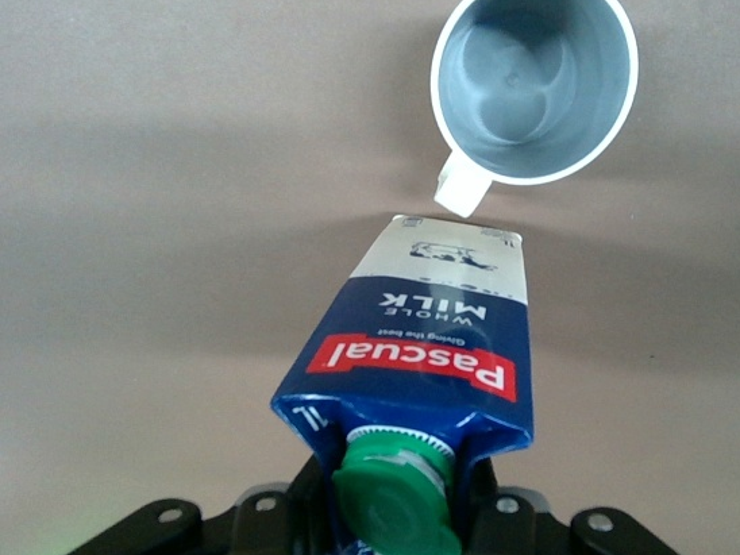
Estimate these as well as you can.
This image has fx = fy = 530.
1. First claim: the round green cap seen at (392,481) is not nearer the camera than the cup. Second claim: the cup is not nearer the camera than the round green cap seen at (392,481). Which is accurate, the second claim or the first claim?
the second claim
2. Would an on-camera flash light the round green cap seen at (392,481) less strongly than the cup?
no
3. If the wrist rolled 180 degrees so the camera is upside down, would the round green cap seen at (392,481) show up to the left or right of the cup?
right
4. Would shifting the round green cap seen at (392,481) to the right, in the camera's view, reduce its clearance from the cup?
yes
